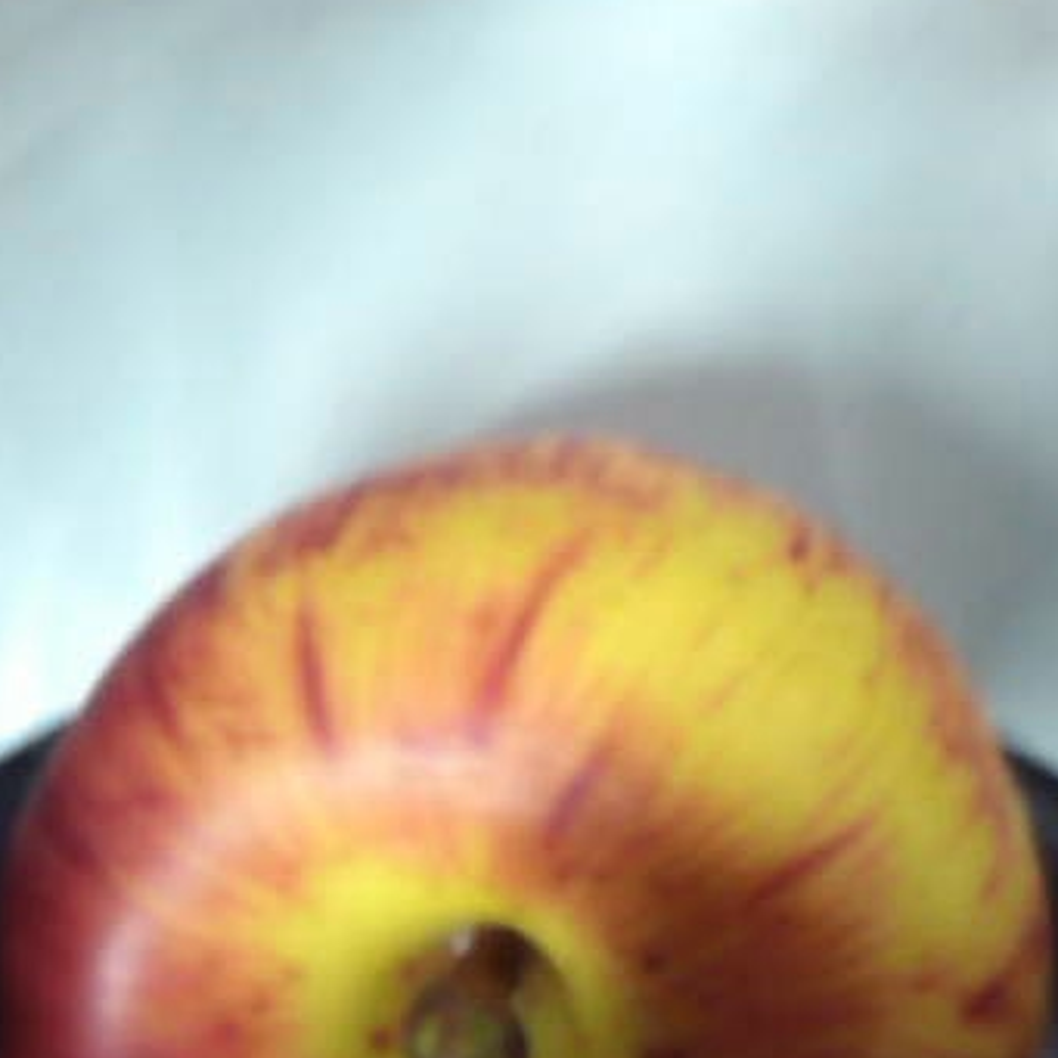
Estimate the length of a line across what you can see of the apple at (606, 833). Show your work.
Real size ≈ 6.3 cm
Edge pixels: (17, 833), (1031, 833)
Size in pixels = 1031 - 17 = 1014 px
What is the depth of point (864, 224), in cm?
13.8
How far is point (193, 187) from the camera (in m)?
0.142
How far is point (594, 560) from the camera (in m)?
0.080
